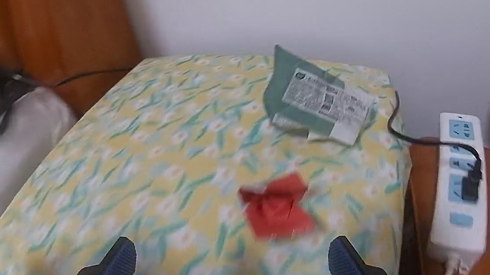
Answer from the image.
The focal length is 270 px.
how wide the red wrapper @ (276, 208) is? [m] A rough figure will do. approximately 0.04 m
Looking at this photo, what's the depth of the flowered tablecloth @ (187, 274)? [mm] approximately 180 mm
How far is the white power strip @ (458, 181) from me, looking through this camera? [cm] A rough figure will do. approximately 20 cm
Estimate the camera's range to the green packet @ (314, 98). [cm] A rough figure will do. approximately 21 cm
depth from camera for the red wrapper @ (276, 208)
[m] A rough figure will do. approximately 0.19 m
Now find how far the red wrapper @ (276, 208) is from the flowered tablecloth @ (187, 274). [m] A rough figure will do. approximately 0.08 m
